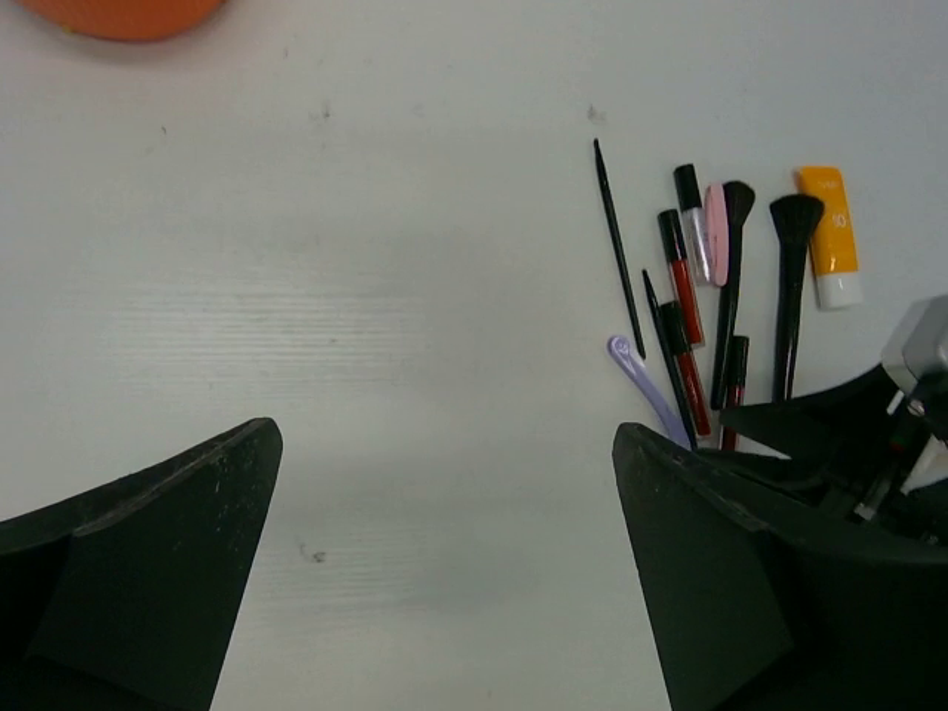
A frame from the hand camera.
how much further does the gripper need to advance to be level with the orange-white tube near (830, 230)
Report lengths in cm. Roughly 28.8 cm.
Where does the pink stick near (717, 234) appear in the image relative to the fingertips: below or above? Above.
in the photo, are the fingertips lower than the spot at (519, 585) No.
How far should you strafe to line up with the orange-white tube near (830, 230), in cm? 29.0 cm right.
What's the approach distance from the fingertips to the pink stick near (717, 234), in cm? Roughly 27.0 cm.
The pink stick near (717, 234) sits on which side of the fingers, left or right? Right.
